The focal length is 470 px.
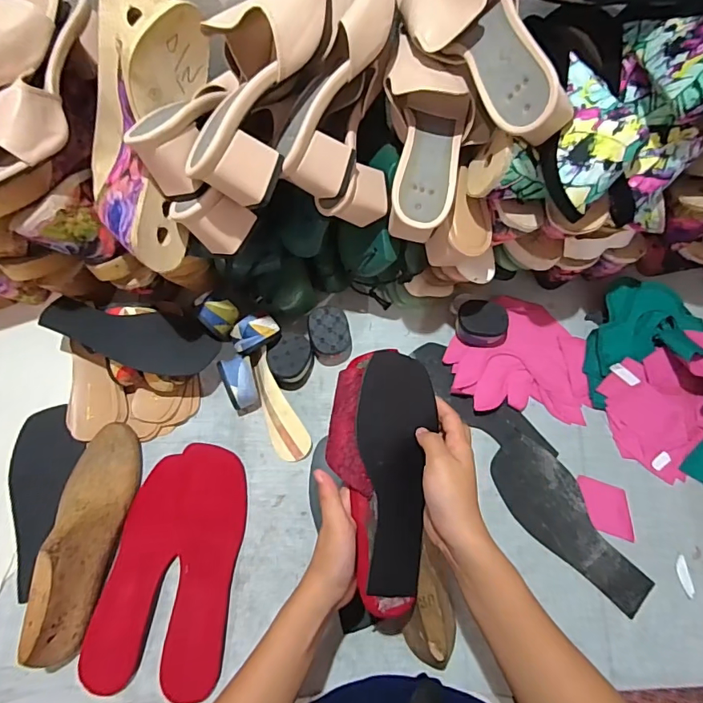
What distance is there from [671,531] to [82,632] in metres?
0.638

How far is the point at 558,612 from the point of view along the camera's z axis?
0.489 m

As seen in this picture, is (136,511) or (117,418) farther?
(117,418)

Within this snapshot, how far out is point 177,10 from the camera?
1.390 feet

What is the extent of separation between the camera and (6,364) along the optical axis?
2.006ft

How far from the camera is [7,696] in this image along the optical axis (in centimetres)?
47.0

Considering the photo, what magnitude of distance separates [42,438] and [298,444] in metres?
0.307

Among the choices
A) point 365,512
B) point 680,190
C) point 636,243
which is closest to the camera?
point 365,512

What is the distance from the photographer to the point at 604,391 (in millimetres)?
563

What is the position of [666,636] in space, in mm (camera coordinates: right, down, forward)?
(330, 299, 477)

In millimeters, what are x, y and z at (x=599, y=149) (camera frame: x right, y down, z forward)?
(217, -176, 401)

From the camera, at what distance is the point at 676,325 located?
57.4 centimetres

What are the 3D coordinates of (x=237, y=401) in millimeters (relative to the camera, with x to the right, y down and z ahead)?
(-133, 59, 551)

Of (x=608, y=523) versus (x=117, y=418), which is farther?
(x=117, y=418)

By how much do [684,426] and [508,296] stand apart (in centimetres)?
25.9

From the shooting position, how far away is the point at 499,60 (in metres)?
0.400

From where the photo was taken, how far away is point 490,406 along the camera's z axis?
0.561m

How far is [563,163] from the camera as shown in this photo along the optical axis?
414mm

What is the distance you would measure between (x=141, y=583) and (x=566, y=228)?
57.6 cm

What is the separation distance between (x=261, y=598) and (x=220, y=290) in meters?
0.354

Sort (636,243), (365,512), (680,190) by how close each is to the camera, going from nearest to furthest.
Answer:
(365,512), (680,190), (636,243)

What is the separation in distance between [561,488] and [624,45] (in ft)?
1.530

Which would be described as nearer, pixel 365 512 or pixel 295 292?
pixel 365 512
